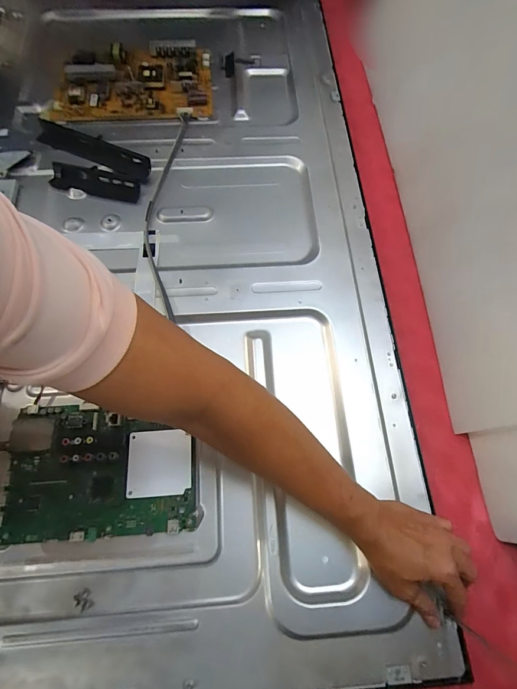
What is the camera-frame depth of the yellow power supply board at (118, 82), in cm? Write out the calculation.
Edge pixels: (45, 111), (212, 106)
Actual size across the line of sight ~ 30.9 cm
Size in pixels = sqrt((212 - 45)**2 + (111 - 106)**2) = 167 px
Focal length ~ 350 px
Distance = focal length * actual size / size in pixels = 350 * 30.9 / 167 = 64.8 cm
